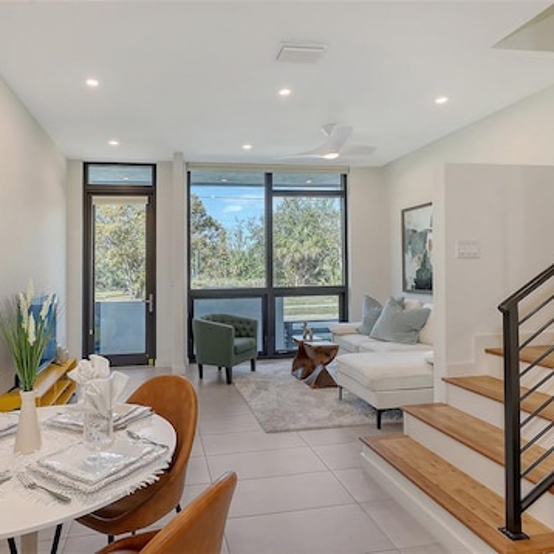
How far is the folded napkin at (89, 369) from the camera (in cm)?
174.2
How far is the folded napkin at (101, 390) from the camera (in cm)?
149.4
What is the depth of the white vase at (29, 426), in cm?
151.1
